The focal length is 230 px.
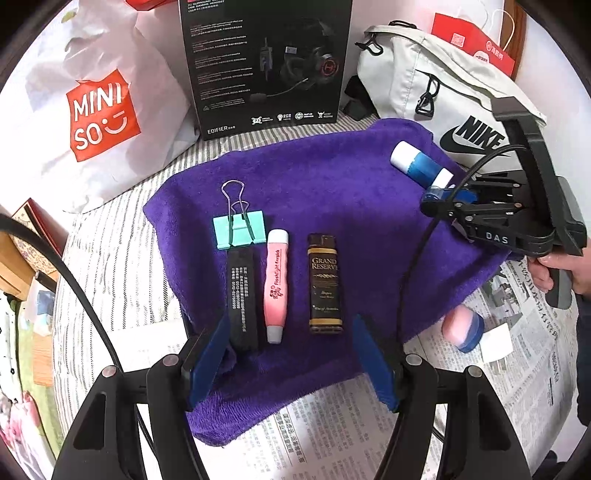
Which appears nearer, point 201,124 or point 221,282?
point 221,282

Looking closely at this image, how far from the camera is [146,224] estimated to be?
8.18 inches

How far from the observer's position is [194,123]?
0.848 ft

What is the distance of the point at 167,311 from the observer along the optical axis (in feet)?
0.53

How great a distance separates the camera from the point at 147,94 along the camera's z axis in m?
0.15

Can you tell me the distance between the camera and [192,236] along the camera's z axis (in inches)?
6.76

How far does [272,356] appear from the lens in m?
0.14

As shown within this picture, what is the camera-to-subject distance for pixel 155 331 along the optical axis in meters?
0.15

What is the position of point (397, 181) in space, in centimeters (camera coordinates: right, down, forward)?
(12.2, -8.7, 23.4)

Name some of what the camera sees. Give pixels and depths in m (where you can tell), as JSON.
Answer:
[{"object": "white Miniso bag", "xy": [96, 111]}, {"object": "white slip", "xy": [497, 345]}, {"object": "mint binder clip", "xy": [239, 231], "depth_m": 0.180}, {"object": "black stick", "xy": [242, 297], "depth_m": 0.152}, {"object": "black headset box", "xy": [266, 63], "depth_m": 0.206}, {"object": "brown Grand Reserve lighter", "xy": [324, 284], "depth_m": 0.159}]

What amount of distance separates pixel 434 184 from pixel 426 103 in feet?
0.44

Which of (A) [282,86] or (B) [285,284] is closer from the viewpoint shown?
(B) [285,284]

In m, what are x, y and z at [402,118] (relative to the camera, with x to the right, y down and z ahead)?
(0.159, -0.199, 0.255)

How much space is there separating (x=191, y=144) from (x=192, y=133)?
0.053 feet

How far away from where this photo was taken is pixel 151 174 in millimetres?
243

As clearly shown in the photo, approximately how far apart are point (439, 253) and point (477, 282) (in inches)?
2.23

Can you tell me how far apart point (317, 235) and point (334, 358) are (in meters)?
0.10

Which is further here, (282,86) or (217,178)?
(282,86)
